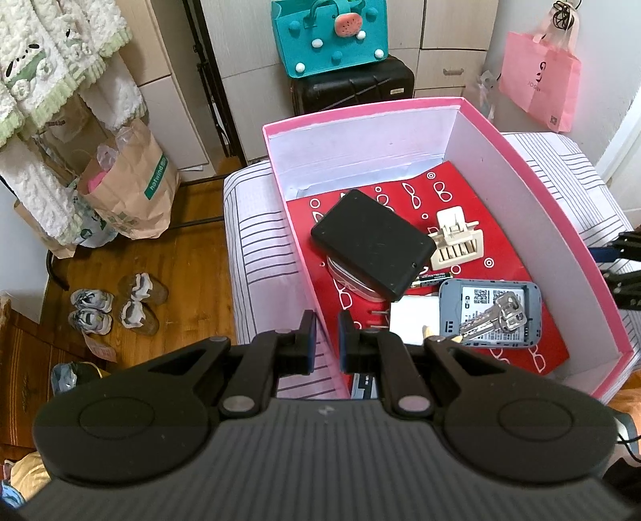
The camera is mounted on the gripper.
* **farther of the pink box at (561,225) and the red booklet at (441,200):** the red booklet
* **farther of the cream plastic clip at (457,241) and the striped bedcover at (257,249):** the striped bedcover
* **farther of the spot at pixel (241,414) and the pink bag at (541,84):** the pink bag at (541,84)
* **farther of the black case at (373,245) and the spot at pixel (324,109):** the spot at pixel (324,109)
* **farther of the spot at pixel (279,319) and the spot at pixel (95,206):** the spot at pixel (95,206)
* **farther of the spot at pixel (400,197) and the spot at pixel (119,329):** the spot at pixel (119,329)
